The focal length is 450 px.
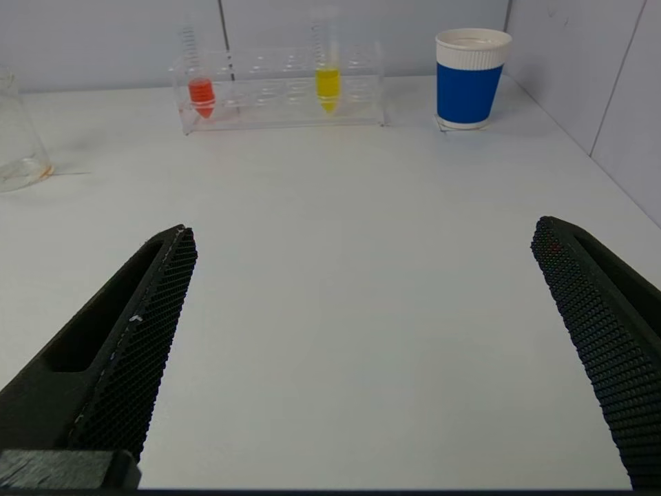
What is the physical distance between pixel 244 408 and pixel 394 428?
8.0 cm

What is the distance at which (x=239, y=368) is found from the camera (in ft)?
0.845

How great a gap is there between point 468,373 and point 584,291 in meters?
0.165

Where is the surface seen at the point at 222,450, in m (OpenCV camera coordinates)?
(-0.054, 0.100, 0.219)

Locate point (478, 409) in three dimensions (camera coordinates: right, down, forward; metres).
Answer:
(0.077, 0.084, 0.231)

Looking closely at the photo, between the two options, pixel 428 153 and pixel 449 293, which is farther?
pixel 428 153

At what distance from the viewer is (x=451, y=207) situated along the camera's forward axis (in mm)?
381

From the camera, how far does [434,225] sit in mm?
360

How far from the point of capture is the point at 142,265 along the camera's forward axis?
0.102 m

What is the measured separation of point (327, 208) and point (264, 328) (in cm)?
14.0

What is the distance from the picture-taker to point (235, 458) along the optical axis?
0.708 feet

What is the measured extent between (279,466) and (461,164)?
0.331m

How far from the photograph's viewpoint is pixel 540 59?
541 mm

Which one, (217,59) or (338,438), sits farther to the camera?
(217,59)

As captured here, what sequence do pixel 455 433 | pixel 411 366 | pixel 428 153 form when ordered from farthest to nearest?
pixel 428 153
pixel 411 366
pixel 455 433

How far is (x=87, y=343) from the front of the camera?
0.279 ft

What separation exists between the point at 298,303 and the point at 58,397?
230 mm

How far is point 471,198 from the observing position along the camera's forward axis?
39.1 centimetres

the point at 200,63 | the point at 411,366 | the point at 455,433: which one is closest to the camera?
the point at 455,433

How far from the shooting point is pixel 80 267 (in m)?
0.338

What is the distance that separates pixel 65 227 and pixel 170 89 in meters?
0.347

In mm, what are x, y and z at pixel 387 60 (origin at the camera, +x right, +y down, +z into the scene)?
(85, -277, 664)

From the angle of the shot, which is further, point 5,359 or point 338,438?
point 5,359
